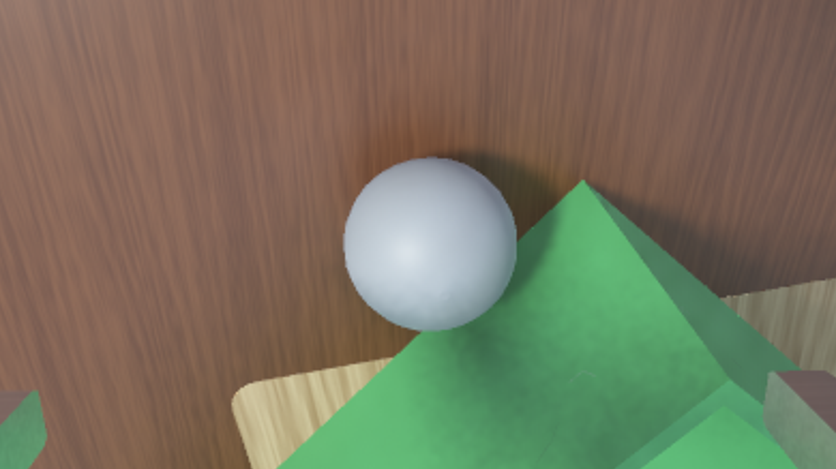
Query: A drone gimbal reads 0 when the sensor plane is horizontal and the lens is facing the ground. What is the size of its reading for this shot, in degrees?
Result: 33
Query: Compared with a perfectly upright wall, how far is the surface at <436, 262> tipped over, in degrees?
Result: 68
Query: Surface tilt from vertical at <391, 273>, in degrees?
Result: 54
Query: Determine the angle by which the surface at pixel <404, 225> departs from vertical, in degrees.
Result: 40
